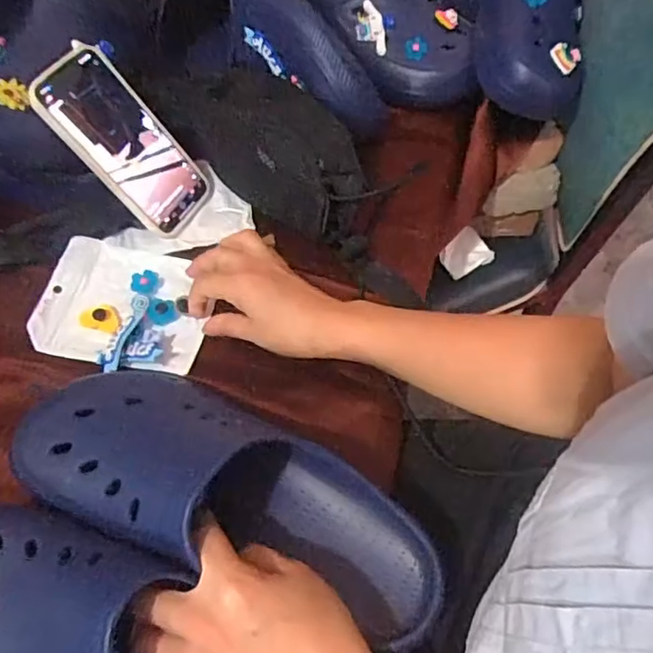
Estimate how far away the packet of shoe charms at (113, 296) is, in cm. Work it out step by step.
Opposite edges: (35, 307), (204, 336)
Actual span across the line of sight ≈ 15.0 cm
Span in the image = √((204 - 35)² + (336 - 307)²) = 171 px
Focal length ≈ 580 px
Distance = focal length × actual span / span in the image = 580 × 15.0 / 171 = 50.9 cm
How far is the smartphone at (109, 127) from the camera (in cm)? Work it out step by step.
Opposite edges: (52, 63), (196, 215)
Actual span across the line of sight ≈ 18.9 cm
Span in the image = √((196 - 52)² + (215 - 63)²) = 209 px
Distance = focal length × actual span / span in the image = 580 × 18.9 / 209 = 52.4 cm
